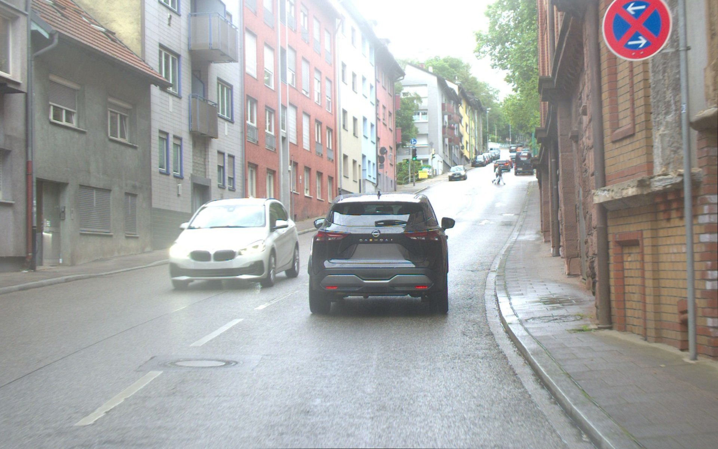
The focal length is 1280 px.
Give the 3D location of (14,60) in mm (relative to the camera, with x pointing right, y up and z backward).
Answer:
(-7515, 3476, -28160)

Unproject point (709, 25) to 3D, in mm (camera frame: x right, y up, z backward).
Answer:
(3137, 1715, -11397)

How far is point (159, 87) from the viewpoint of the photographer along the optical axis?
38790mm

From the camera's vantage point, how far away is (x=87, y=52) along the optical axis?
108ft

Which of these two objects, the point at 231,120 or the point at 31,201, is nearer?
the point at 31,201

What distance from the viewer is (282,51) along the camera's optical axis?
57.4 m

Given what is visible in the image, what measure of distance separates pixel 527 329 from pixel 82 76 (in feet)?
69.4

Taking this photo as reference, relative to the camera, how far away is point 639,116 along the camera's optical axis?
41.8 feet

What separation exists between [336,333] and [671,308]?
14.4 ft

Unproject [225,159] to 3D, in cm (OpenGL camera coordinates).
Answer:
(-478, 219, -4684)

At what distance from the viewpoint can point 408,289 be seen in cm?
1575

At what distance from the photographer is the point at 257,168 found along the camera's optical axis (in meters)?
51.5

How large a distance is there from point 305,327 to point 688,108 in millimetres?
6000

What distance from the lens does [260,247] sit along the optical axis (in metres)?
22.4

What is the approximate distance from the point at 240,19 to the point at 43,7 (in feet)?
66.6

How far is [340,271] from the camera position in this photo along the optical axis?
1580cm

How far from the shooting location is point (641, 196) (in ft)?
39.2

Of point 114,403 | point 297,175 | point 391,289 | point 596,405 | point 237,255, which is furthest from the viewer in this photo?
point 297,175

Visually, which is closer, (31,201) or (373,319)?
(373,319)

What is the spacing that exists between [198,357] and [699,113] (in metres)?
5.27

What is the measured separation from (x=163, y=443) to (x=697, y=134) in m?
5.26

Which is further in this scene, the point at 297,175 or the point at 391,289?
the point at 297,175

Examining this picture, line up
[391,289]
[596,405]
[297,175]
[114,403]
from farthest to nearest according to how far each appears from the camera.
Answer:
[297,175]
[391,289]
[114,403]
[596,405]
